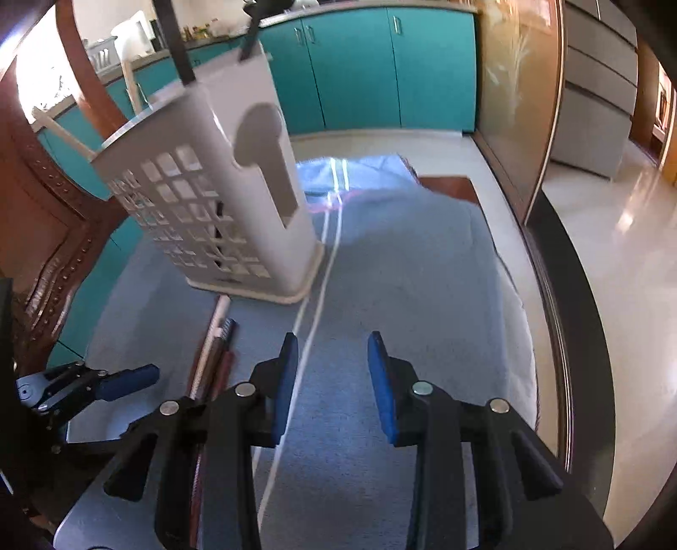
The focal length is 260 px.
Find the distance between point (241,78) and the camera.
9.3 cm
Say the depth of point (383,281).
20.3 cm
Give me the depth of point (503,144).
83.8 cm
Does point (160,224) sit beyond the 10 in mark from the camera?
nope
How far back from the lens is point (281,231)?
16.5 cm
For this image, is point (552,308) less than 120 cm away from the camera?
yep
